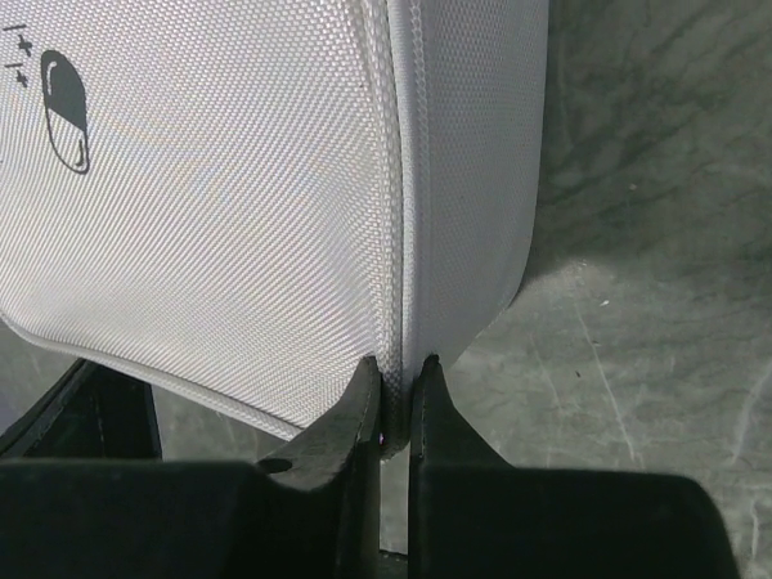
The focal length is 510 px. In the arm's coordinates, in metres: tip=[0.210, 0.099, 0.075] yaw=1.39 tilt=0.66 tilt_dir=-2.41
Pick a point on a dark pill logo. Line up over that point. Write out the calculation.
Dark pill logo: pixel (64, 93)
Going straight down, the gripper lands at: (500, 283)
Gap right in the image: about -0.117 m
Gap up in the image: about 0.072 m
Image right, in the arm's axes = (cos(yaw), sin(yaw)) = (cos(1.39), sin(1.39)) = (0.180, 0.984)
Image up, in the arm's axes = (-sin(yaw), cos(yaw)) = (-0.984, 0.180)
Move = gap right * image right + gap up * image up = -0.117 * (0.180, 0.984) + 0.072 * (-0.984, 0.180) = (-0.092, -0.102) m
Target = tip + move = (0.210, 0.099) + (-0.092, -0.102) = (0.118, -0.003) m
Distance to move = sqrt((-0.092)^2 + (-0.102)^2) = 0.137 m
Already lined up (within 0.02 m)? 0.137 >= 0.02, so no
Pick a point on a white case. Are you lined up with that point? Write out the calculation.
White case: pixel (259, 196)
Going straight down, the gripper lands at: (500, 283)
Gap right in the image: about -0.039 m
Gap up in the image: about 0.049 m
Image right, in the arm's axes = (cos(yaw), sin(yaw)) = (cos(1.39), sin(1.39)) = (0.180, 0.984)
Image up, in the arm's axes = (-sin(yaw), cos(yaw)) = (-0.984, 0.180)
Move = gap right * image right + gap up * image up = -0.039 * (0.180, 0.984) + 0.049 * (-0.984, 0.180) = (-0.055, -0.030) m
Target = tip + move = (0.210, 0.099) + (-0.055, -0.030) = (0.155, 0.069) m
Distance to move = sqrt((-0.055)^2 + (-0.030)^2) = 0.063 m
Lined up (within 0.02 m)? 0.063 >= 0.02, so no
